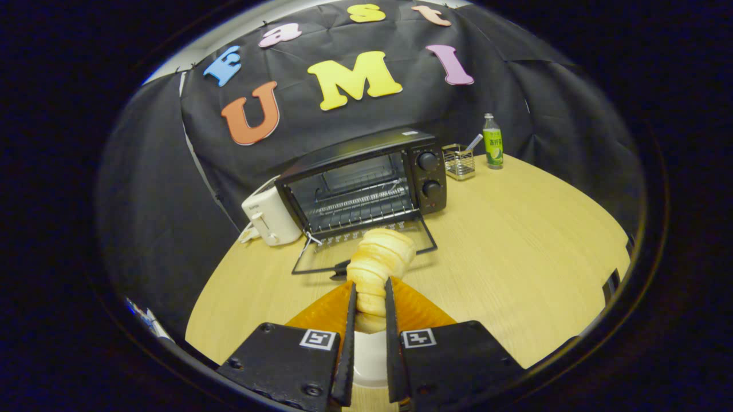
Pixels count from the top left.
Seen from the camera, the spot at 362,139 lies at a depth of 46 centimetres.
In camera coordinates, the desk at 516,246 has a depth of 24 centimetres.
Of the spot at 454,155 and the bread roll at 379,264, the one nearer the lens is the bread roll at 379,264.
Seen from the camera, of the spot at 277,240 and the spot at 423,266 the further one is the spot at 277,240.
How much farther the spot at 242,242 is than the spot at 294,269 from the camera: 23 centimetres.
